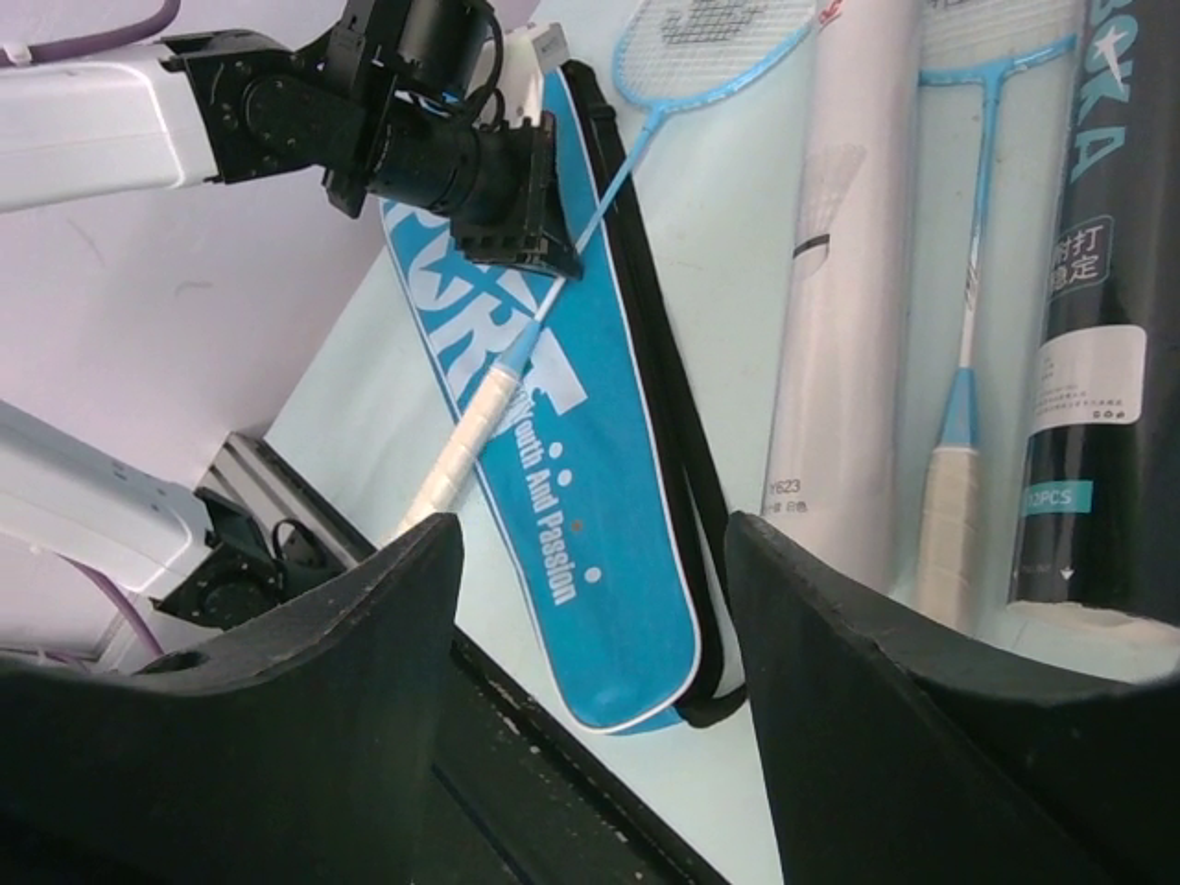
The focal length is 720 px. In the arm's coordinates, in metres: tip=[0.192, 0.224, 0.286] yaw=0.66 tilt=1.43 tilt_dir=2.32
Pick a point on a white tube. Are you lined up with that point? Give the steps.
White tube: pixel (830, 496)
Going straight down, the gripper lands at: (905, 709)
Error right in the picture: about -0.003 m
Error up in the picture: about 0.091 m
Picture right, in the arm's axes = (cos(yaw), sin(yaw)) = (cos(0.66), sin(0.66)) = (0.790, 0.613)
Picture up, in the arm's axes = (-sin(yaw), cos(yaw)) = (-0.613, 0.790)
Move = error right * picture right + error up * picture up = -0.003 * (0.790, 0.613) + 0.091 * (-0.613, 0.790) = (-0.058, 0.070) m
Goal = tip + move = (0.192, 0.224) + (-0.058, 0.070) = (0.134, 0.294) m
Length of the move = sqrt((-0.058)^2 + 0.070^2) = 0.091 m
Lined up (within 0.02 m)? 0.091 >= 0.02, so no
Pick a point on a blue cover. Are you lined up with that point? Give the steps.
Blue cover: pixel (566, 465)
Going straight down, the gripper lands at: (905, 709)
Error right in the picture: about -0.186 m
Error up in the picture: about 0.176 m
Picture right, in the arm's axes = (cos(yaw), sin(yaw)) = (cos(0.66), sin(0.66)) = (0.790, 0.613)
Picture up, in the arm's axes = (-sin(yaw), cos(yaw)) = (-0.613, 0.790)
Move = error right * picture right + error up * picture up = -0.186 * (0.790, 0.613) + 0.176 * (-0.613, 0.790) = (-0.255, 0.025) m
Goal = tip + move = (0.192, 0.224) + (-0.255, 0.025) = (-0.063, 0.249) m
Length of the move = sqrt((-0.255)^2 + 0.025^2) = 0.256 m
Lined up (within 0.02 m)? 0.256 >= 0.02, so no
